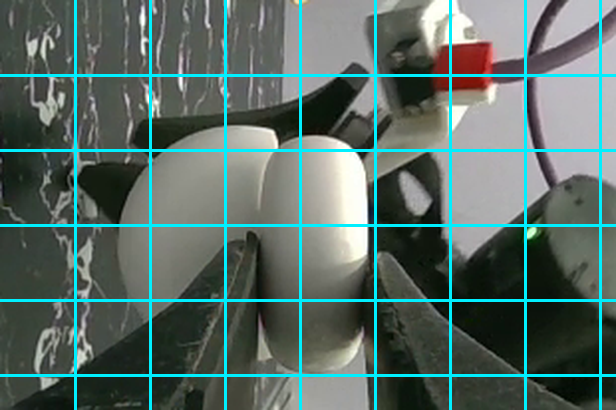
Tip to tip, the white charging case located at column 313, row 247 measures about forty-four millimetres.
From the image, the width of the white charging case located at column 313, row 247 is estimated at nineteen millimetres.
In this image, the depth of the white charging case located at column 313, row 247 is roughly one hundred thirty-six millimetres.
